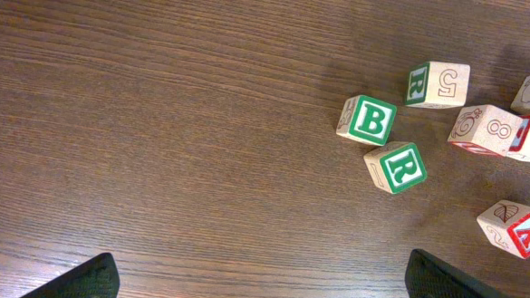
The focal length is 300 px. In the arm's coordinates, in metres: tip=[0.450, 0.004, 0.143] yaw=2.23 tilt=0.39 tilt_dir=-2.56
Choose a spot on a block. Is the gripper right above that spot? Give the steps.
Block: at (514, 225)
Spot straight below the gripper: (258, 191)
Error right in the image ≈ 0.198 m
Error up in the image ≈ -0.021 m
Image right, in the arm's axes = (cos(yaw), sin(yaw)) = (cos(2.23), sin(2.23)) = (-0.612, 0.790)
Image up, in the arm's axes = (-sin(yaw), cos(yaw)) = (-0.790, -0.612)
Move = error right * image right + error up * image up = 0.198 * (-0.612, 0.790) + (-0.021) * (-0.790, -0.612) = (-0.105, 0.169) m
New position = tip + move = (0.450, 0.004) + (-0.105, 0.169) = (0.345, 0.173) m
Length of the move = sqrt((-0.105)^2 + 0.169^2) = 0.199 m
Lined up (within 0.02 m)? 0.199 >= 0.02, so no
